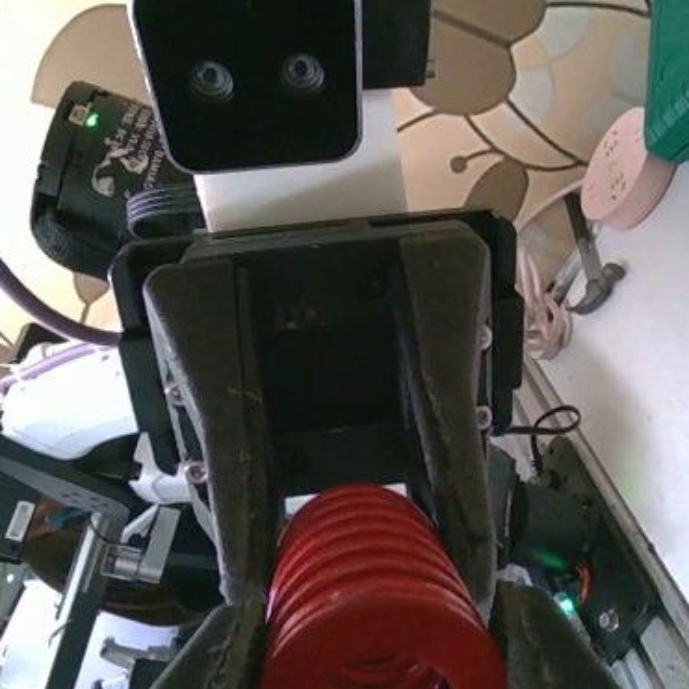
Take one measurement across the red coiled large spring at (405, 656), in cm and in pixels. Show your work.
Real size ≈ 2.6 cm
Edge pixels: (268, 656), (498, 656)
Size in pixels = 498 - 268 = 230 px
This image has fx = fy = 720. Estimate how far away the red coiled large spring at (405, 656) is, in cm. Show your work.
Distance from the camera = focal length × real size / size in pixels = 720 × 2.6 / 230 = 8.1 cm
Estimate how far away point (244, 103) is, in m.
0.143
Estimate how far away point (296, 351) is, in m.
0.168
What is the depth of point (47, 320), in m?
0.244
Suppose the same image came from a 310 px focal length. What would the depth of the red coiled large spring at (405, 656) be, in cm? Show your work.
Distance from the camera = focal length × real size / size in pixels = 310 × 2.6 / 230 = 3.5 cm
